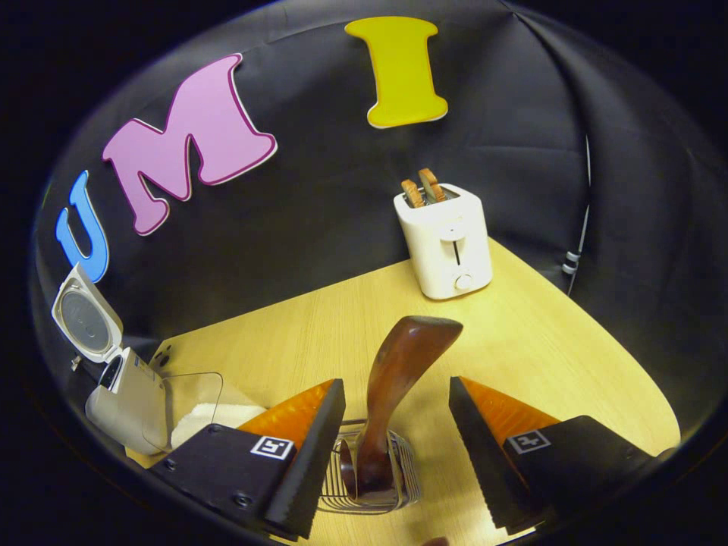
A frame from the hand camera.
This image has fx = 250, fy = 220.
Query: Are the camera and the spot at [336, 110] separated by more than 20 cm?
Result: Yep
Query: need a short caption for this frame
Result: Gripper over a wooden utensil in a wire basket
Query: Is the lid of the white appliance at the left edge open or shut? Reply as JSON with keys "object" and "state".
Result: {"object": "white appliance lid", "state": "open"}
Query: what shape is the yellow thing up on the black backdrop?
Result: a capital letter I
